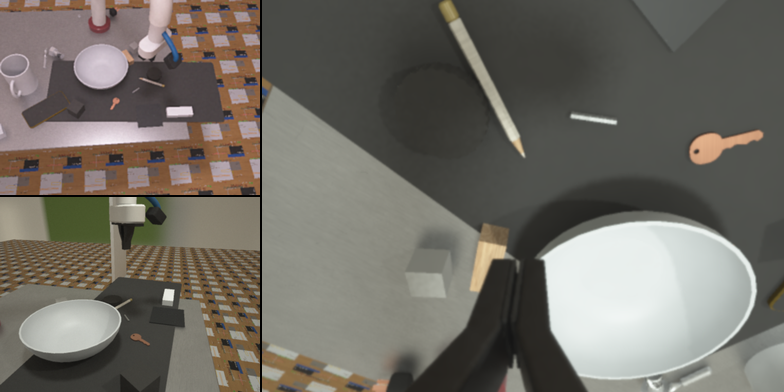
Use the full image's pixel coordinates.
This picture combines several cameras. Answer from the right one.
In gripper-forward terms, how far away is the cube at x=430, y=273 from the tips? That'd be 13.7 cm.
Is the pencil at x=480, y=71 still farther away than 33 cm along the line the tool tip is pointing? No
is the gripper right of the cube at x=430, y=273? Yes
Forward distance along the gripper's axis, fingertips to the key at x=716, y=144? About 16.5 cm, forward only.
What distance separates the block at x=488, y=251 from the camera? Estimated at 26.9 cm.
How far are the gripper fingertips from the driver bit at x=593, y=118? I estimate 16.5 cm.
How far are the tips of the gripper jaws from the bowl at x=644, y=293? About 26.2 cm from the bowl at x=644, y=293.
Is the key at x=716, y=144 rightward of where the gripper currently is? Yes
